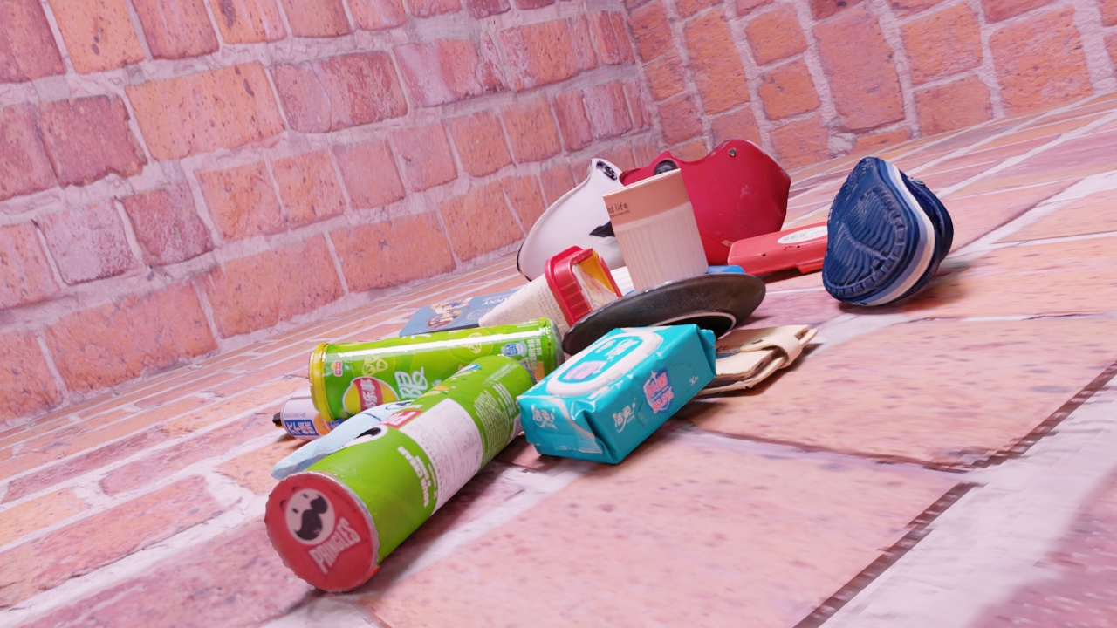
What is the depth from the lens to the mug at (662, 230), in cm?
82.2
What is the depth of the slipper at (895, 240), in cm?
74.8
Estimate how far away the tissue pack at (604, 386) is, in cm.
56.0
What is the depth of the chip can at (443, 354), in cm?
72.0
